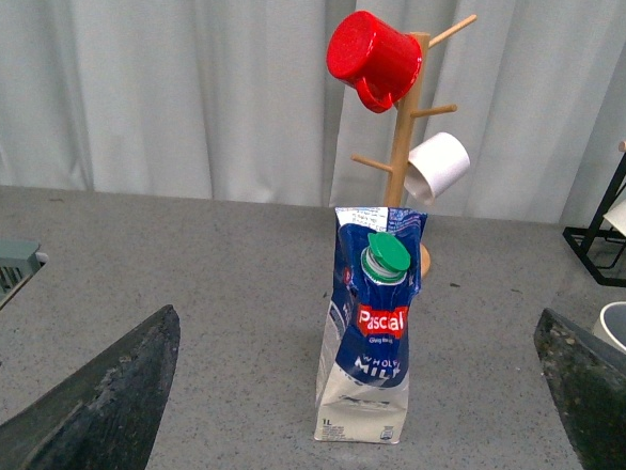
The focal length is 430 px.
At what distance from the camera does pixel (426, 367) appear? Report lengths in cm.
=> 44.1
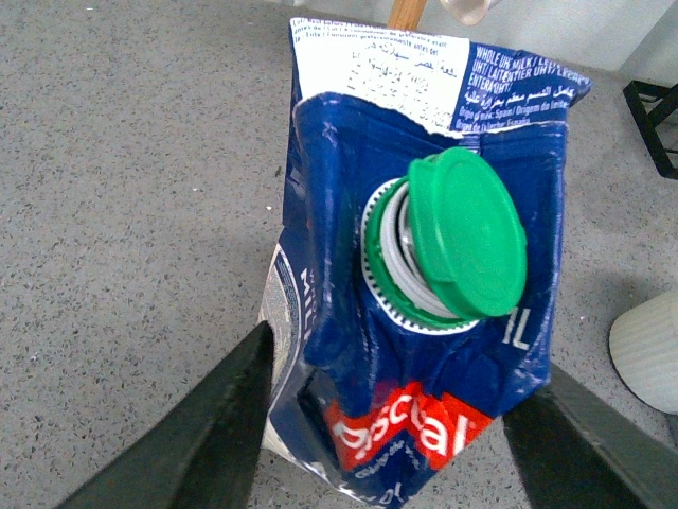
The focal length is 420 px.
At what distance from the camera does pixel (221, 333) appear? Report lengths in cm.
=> 25.1
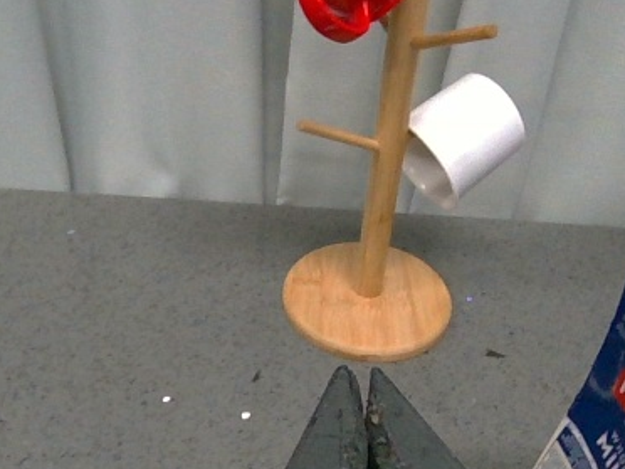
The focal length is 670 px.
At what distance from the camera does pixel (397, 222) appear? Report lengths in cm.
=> 63.0
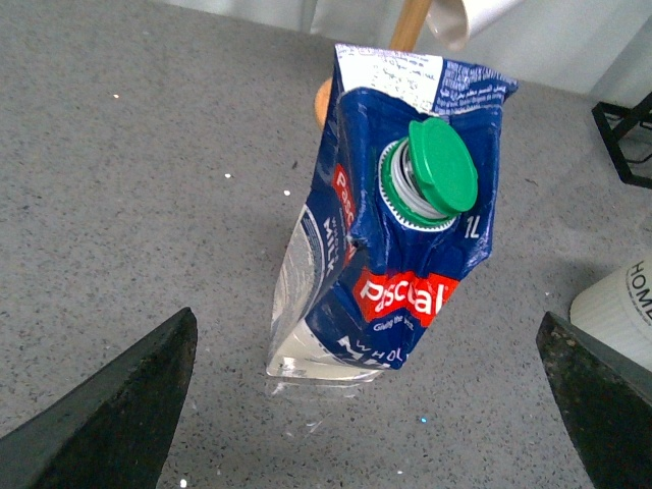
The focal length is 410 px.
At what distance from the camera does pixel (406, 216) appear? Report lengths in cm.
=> 12.7
